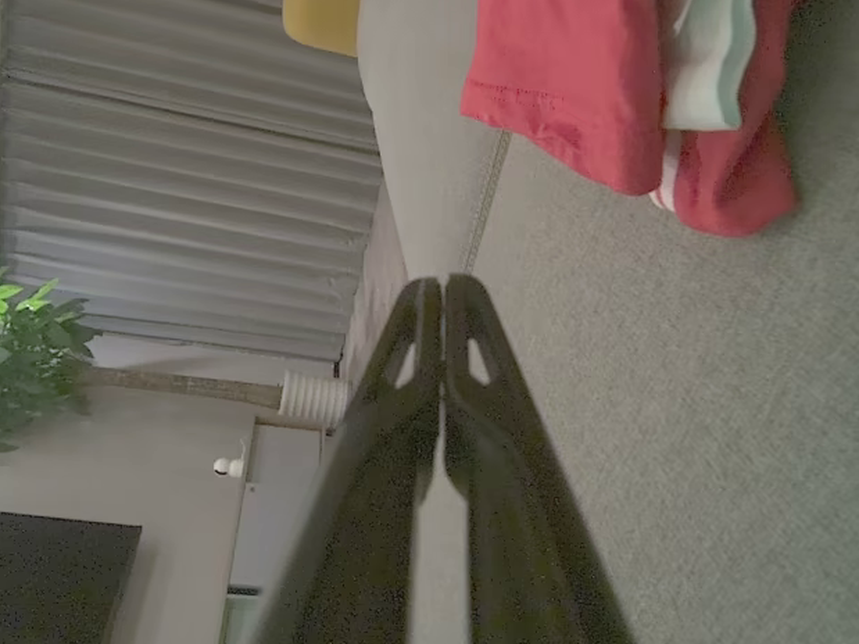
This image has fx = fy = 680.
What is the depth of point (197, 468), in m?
3.26
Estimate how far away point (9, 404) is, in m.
3.16
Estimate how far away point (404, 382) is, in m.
0.08
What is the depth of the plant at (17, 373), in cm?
320.6
